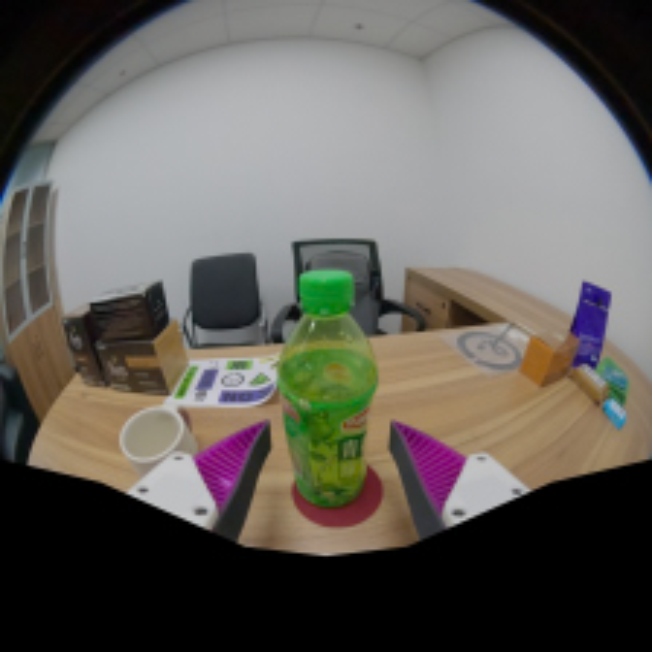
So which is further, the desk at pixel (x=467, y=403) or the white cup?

the desk

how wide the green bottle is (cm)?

around 5 centimeters

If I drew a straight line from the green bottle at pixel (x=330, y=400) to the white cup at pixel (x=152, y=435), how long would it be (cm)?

around 21 centimeters

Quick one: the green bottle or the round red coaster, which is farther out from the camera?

the round red coaster

